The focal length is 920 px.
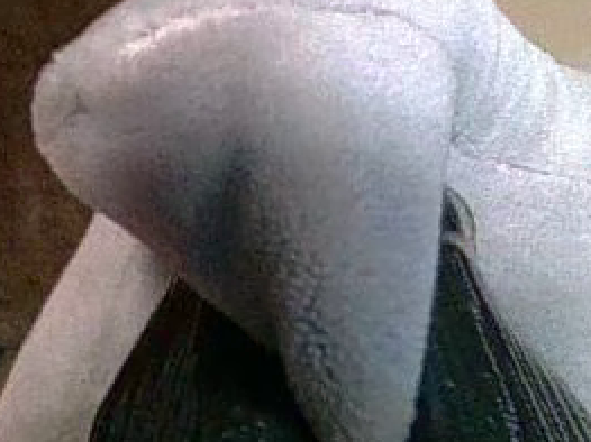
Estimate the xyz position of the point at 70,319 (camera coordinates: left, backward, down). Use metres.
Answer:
(0.028, -0.114, 0.012)

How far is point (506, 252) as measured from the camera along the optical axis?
10.0 cm

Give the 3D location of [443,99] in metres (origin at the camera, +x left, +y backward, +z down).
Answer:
(-0.010, -0.065, -0.009)

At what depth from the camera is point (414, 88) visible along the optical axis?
62 mm

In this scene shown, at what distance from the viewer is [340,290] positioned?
0.061m

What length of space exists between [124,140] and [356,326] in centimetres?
2.1

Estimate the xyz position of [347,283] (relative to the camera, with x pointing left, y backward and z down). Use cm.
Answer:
(-0.3, -6.1, 0.4)

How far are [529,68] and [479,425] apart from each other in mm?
53

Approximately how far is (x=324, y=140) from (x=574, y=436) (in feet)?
0.092

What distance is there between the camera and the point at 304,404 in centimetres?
6.4

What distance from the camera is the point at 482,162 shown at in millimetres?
100

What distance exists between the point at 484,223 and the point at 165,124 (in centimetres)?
4.7

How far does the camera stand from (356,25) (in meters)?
0.062

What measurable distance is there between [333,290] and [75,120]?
2.3 cm

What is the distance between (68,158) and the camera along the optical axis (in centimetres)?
6.9

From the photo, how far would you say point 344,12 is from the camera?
6.3 cm

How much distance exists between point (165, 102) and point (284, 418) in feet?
0.076

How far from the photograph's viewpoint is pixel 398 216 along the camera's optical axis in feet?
0.202
